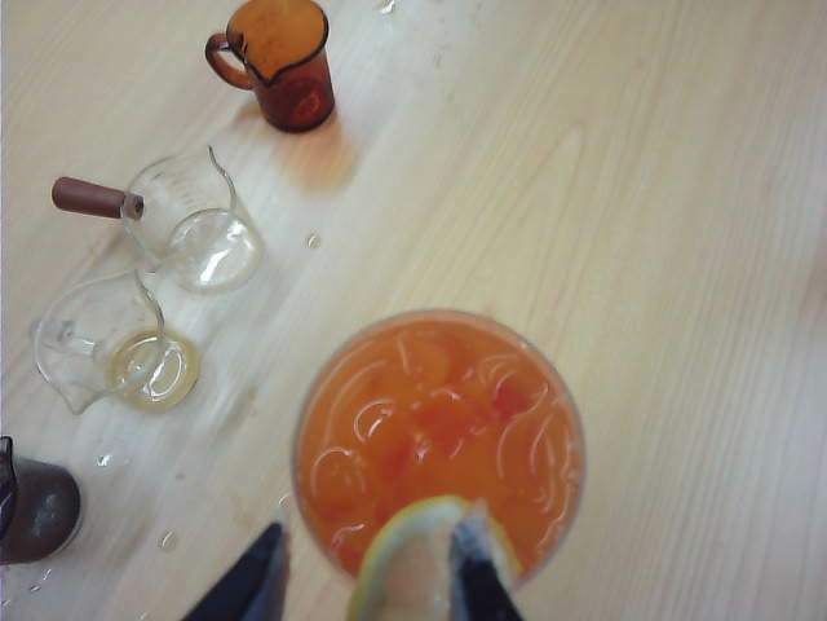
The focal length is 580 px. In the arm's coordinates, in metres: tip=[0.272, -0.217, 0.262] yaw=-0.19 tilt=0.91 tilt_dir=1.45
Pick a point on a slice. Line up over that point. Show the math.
Slice: pixel (394, 569)
Going straight down, the gripper lands at: (376, 548)
Error right in the picture ≈ 0.003 m
Error up in the picture ≈ -0.004 m
Picture right, in the arm's axes = (cos(yaw), sin(yaw)) = (cos(-0.19), sin(-0.19)) = (0.982, -0.189)
Picture up, in the arm's axes = (-sin(yaw), cos(yaw)) = (0.189, 0.982)
Move = error right · picture right + error up · picture up = 0.003 · (0.982, -0.189) + (-0.004) · (0.189, 0.982) = (0.002, -0.004) m
Target = tip + move = (0.272, -0.217) + (0.002, -0.004) = (0.274, -0.221) m
Distance to move = √(0.002² + (-0.004)²) = 0.004 m
Lined up already (within 0.02 m)? 0.004 < 0.02, so yes
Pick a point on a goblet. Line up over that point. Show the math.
Goblet: pixel (441, 426)
Going straight down, the gripper lands at: (376, 548)
Error right in the picture ≈ 0.008 m
Error up in the picture ≈ 0.030 m
Picture right, in the arm's axes = (cos(yaw), sin(yaw)) = (cos(-0.19), sin(-0.19)) = (0.982, -0.189)
Picture up, in the arm's axes = (-sin(yaw), cos(yaw)) = (0.189, 0.982)
Move = error right · picture right + error up · picture up = 0.008 · (0.982, -0.189) + 0.030 · (0.189, 0.982) = (0.014, 0.028) m
Target = tip + move = (0.272, -0.217) + (0.014, 0.028) = (0.286, -0.189) m
Distance to move = √(0.014² + 0.028²) = 0.031 m
Lined up already (within 0.02 m)? 0.031 ≥ 0.02, so no
